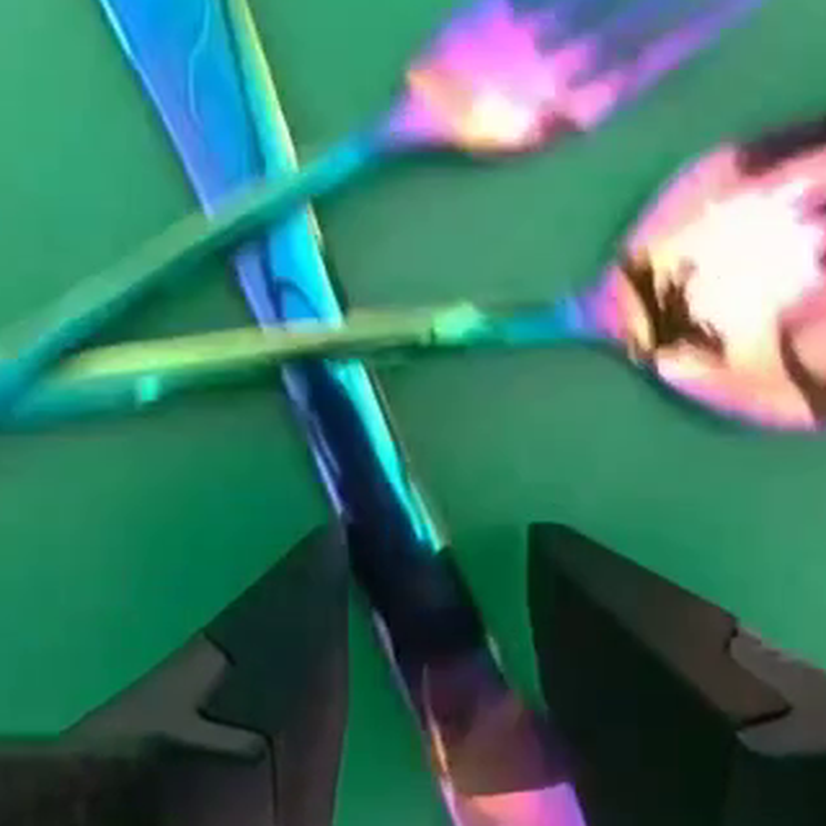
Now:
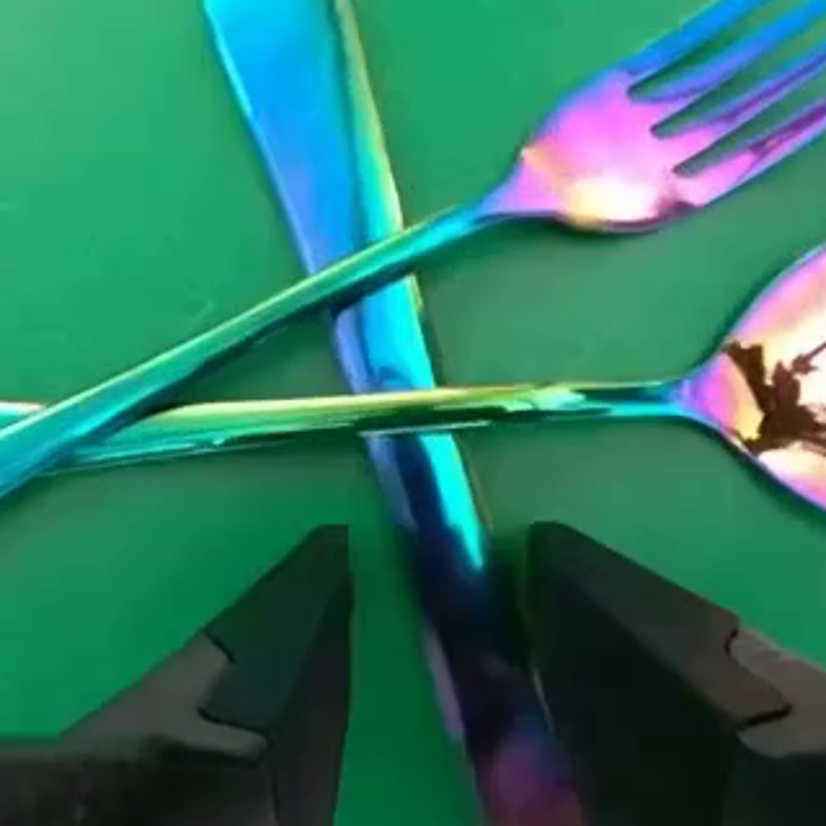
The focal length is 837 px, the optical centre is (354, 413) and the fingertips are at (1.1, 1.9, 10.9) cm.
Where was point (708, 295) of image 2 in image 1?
[598, 210]
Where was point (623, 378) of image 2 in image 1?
[523, 299]
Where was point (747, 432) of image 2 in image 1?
[641, 344]
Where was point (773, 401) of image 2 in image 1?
[662, 310]
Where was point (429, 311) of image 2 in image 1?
[331, 246]
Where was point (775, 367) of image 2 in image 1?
[663, 277]
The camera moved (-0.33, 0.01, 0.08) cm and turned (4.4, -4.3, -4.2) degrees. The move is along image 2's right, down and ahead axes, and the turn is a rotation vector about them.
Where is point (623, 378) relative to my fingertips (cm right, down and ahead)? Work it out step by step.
Match in image 1: (523, 299)
Lens distortion: small
Corrected for the turn = (523, 299) rotated by (-4.4, 4.3, 4.2) degrees = (594, 377)
Disparity in x = 594 − 623 = -29 px
Pixels from centre = 594 − 354 = 240 px
Depth = (focal length × move right − pixels from centre × move ahead) / disparity = (837 × (-0.33) − 240 × 0.08) / (-29) = (-276.21 − 19.2) / (-29) = -295.41 / (-29) = 10.2 cm
Right of the camera = (x − centre x) × depth / focal length = (623 − 354) × 10.2 / 837 = 3.3 cm
Down from the camera = (y − centre y) × depth / focal length = (378 − 413) × 10.2 / 837 = -0.4 cm
From the fingertips = (right, down, depth) − fingertips = (3.3, -0.4, 10.2) − (1.1, 1.9, 10.9) = (2.2, -2.3, -0.7) cm
Would the fingertips close on that exact spot? no
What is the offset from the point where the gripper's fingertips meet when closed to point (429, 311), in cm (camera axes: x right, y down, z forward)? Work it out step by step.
Match in image 1: (331, 246)
Lens distortion: small
Corrected for the turn = (331, 246) rotated by (-4.4, 4.3, 4.2) degrees = (404, 313)
Disparity in x = 404 − 429 = -25 px
Pixels from centre = 404 − 354 = 50 px
Depth = (focal length × move right − pixels from centre × move ahead) / disparity = (837 × (-0.33) − 50 × 0.08) / (-25) = (-276.21 − 4) / (-25) = -280.21 / (-25) = 11.2 cm
Right of the camera = (x − centre x) × depth / focal length = (429 − 354) × 11.2 / 837 = 1.0 cm
Down from the camera = (y − centre y) × depth / focal length = (311 − 413) × 11.2 / 837 = -1.4 cm
From the fingertips = (right, down, depth) − fingertips = (1.0, -1.4, 11.2) − (1.1, 1.9, 10.9) = (-0.1, -3.3, 0.3) cm
Would the fingertips close on that exact spot? no
